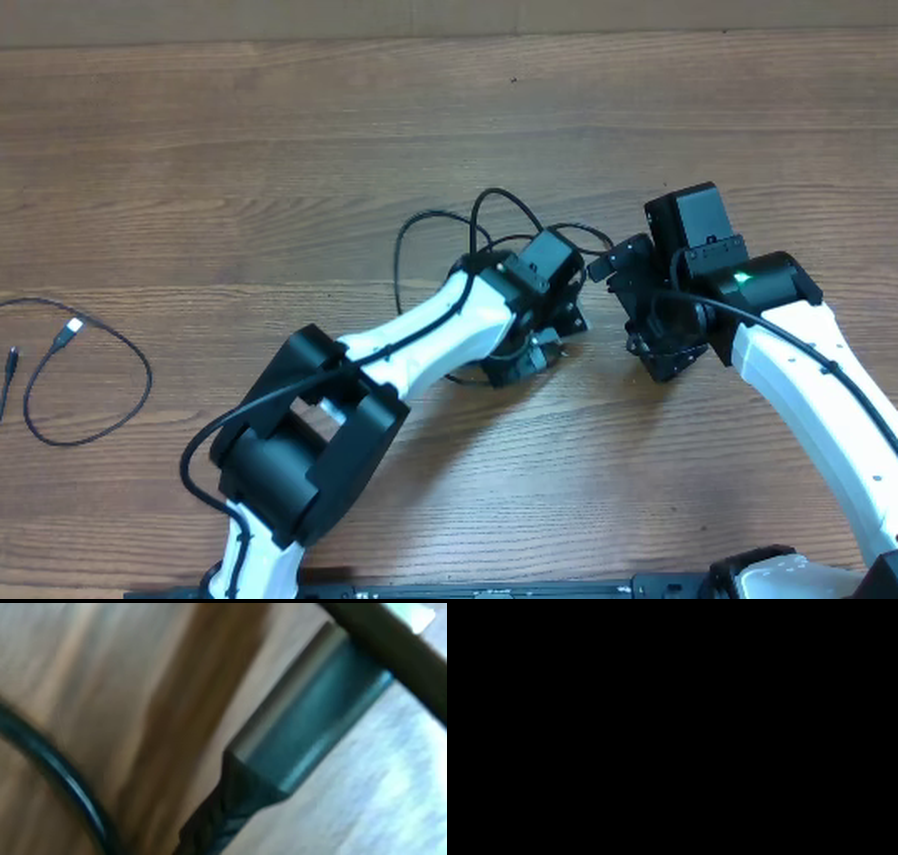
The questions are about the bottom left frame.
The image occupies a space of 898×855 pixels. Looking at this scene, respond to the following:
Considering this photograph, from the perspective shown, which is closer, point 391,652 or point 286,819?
point 391,652

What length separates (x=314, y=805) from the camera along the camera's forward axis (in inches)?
3.49

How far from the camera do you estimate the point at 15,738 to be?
3.10 inches

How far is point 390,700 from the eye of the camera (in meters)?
0.086

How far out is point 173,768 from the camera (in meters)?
0.085

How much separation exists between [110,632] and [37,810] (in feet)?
0.114

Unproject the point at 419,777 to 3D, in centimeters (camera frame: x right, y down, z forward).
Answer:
(3.4, 0.9, 8.9)

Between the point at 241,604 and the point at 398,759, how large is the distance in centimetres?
3.8

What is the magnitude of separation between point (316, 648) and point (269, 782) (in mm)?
18

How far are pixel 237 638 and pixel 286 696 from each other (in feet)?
0.065

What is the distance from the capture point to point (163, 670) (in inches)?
3.19

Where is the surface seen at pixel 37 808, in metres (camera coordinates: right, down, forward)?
(-0.034, 0.014, 0.084)

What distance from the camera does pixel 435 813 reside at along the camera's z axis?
91 millimetres

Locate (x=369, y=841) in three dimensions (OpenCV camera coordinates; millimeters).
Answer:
(26, 21, 91)

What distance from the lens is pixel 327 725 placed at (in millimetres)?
64

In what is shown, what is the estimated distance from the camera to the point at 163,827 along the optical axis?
0.285 feet

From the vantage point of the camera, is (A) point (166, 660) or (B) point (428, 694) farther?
(A) point (166, 660)

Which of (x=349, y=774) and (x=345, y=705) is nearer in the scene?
(x=345, y=705)

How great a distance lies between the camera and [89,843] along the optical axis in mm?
86

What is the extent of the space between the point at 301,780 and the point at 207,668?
26 millimetres
